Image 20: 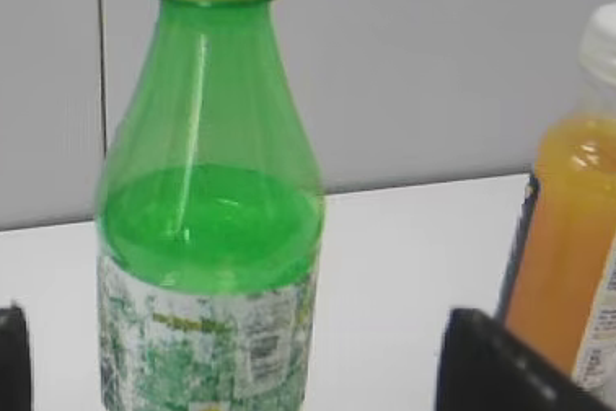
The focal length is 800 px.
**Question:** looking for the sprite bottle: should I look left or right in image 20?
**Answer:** Left

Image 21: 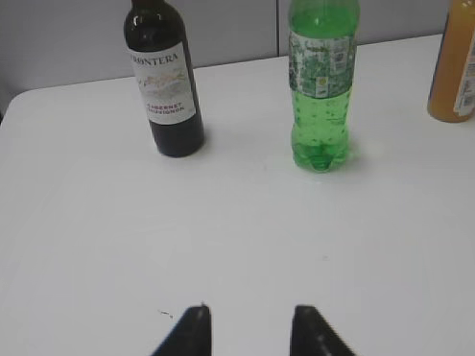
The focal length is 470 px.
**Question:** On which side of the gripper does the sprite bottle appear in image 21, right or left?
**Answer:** Right

